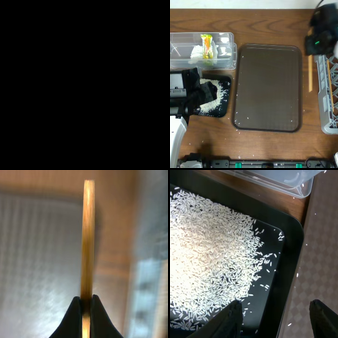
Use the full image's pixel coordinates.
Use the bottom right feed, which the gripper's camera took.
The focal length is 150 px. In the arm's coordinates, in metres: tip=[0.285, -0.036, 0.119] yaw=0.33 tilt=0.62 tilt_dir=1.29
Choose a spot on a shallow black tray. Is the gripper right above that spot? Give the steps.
Shallow black tray: pixel (283, 292)
Going straight down, the gripper lands at: (239, 280)
Gap right in the image ≈ 0.057 m
Gap up in the image ≈ -0.013 m
Image right, in the arm's axes = (cos(yaw), sin(yaw)) = (cos(0.33), sin(0.33)) = (0.946, 0.324)
Image up, in the arm's axes = (-sin(yaw), cos(yaw)) = (-0.324, 0.946)
Move = gap right * image right + gap up * image up = 0.057 * (0.946, 0.324) + (-0.013) * (-0.324, 0.946) = (0.058, 0.006) m
New position = tip + move = (0.285, -0.036) + (0.058, 0.006) = (0.343, -0.030) m
Length of the move = sqrt(0.058^2 + 0.006^2) = 0.058 m
Lined up (within 0.02 m)? 0.058 >= 0.02, so no
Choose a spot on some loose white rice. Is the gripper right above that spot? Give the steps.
Loose white rice: pixel (194, 258)
Going straight down, the gripper lands at: (239, 280)
Gap right in the image ≈ -0.057 m
Gap up in the image ≈ 0.031 m
Image right, in the arm's axes = (cos(yaw), sin(yaw)) = (cos(0.33), sin(0.33)) = (0.946, 0.324)
Image up, in the arm's axes = (-sin(yaw), cos(yaw)) = (-0.324, 0.946)
Move = gap right * image right + gap up * image up = -0.057 * (0.946, 0.324) + 0.031 * (-0.324, 0.946) = (-0.064, 0.011) m
New position = tip + move = (0.285, -0.036) + (-0.064, 0.011) = (0.221, -0.025) m
Length of the move = sqrt((-0.064)^2 + 0.011^2) = 0.065 m
Lined up (within 0.02 m)? 0.065 >= 0.02, so no
